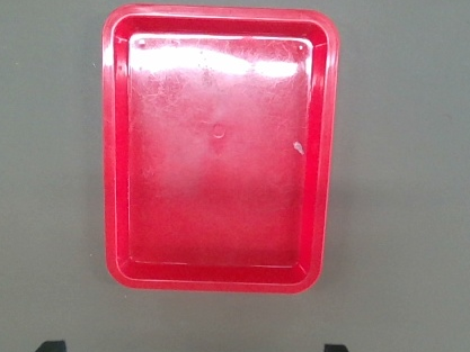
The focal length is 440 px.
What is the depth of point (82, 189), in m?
0.55
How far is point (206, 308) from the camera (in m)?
0.58
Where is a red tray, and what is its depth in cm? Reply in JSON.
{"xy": [219, 95], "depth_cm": 52.3}
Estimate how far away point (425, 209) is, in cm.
55.0
